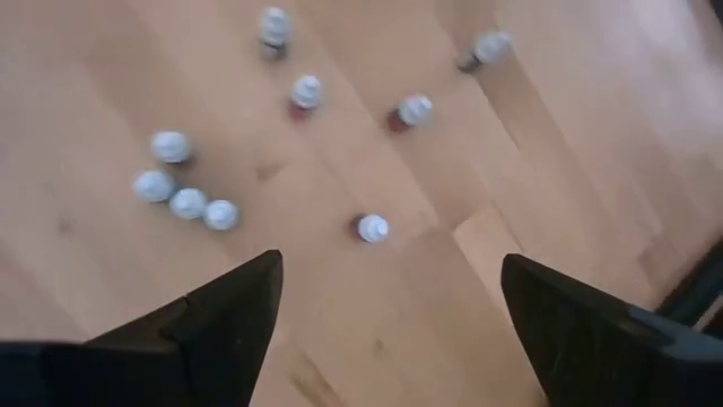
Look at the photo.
Which direction of camera yaw, left or right, would bring the white cap at x=189, y=198 closer to the middle of the image? Return JSON.
Answer: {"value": "left"}
Moving the white cap at x=189, y=198 the least distance sideways to touch a side border, which border, right or left, would it touch? Return JSON.
Answer: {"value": "left"}
